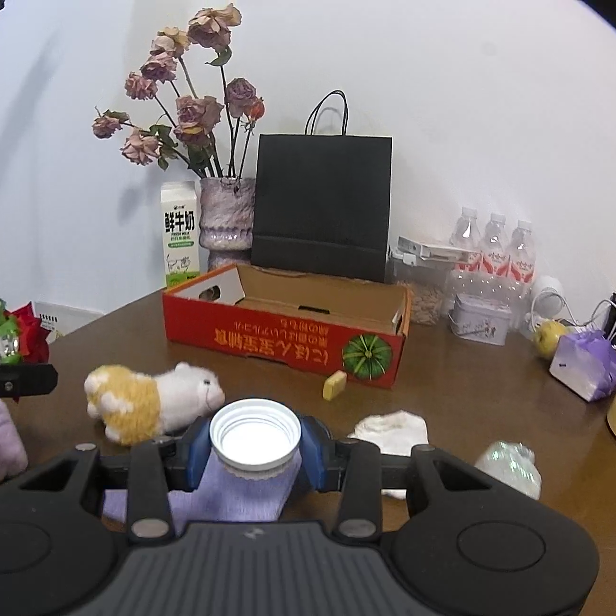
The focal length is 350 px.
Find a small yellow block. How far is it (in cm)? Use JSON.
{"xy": [334, 384], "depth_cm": 36.9}
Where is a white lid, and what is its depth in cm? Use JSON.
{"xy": [255, 435], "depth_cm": 13.9}
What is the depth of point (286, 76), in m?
0.595
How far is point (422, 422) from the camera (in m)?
0.319
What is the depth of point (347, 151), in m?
0.529
